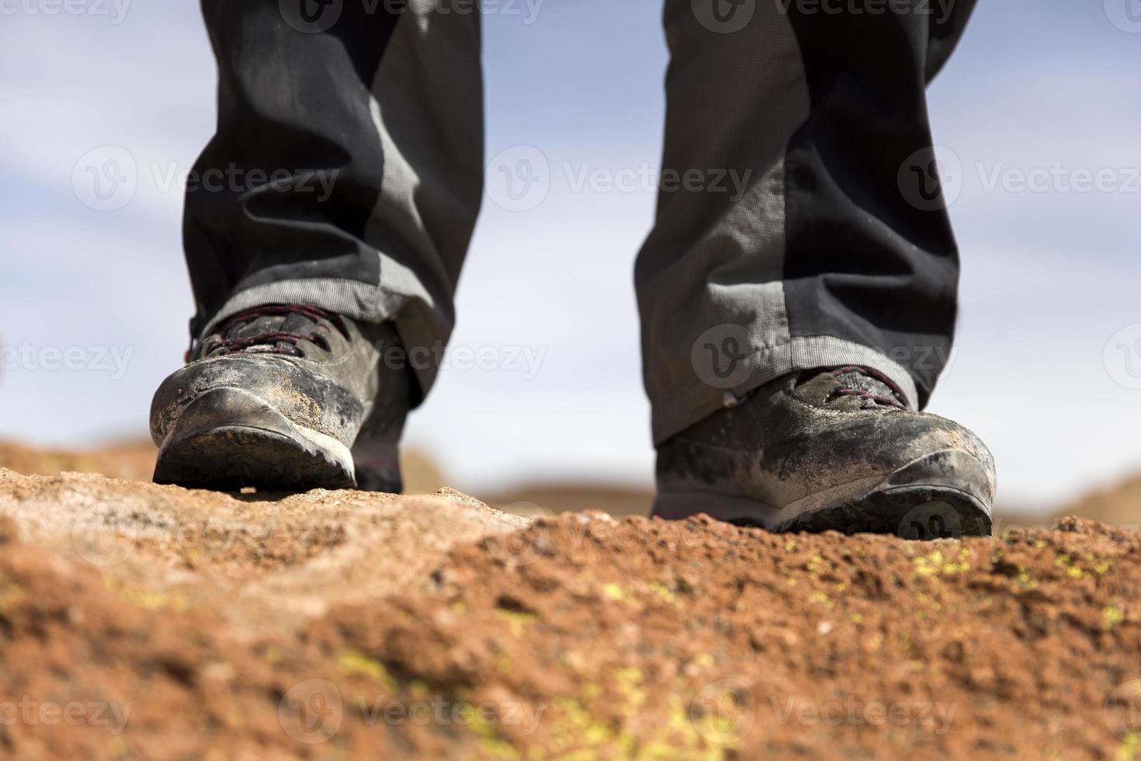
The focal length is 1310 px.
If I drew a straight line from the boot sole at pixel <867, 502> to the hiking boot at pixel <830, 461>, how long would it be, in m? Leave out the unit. 0.044
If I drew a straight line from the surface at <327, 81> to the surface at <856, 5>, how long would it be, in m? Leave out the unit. 0.367
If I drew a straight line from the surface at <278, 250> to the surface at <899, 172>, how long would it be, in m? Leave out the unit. 0.439
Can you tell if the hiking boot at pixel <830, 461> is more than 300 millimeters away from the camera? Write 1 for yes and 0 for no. 1
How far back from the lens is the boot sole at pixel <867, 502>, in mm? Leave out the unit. 758
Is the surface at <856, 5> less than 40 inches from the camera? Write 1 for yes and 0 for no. 1
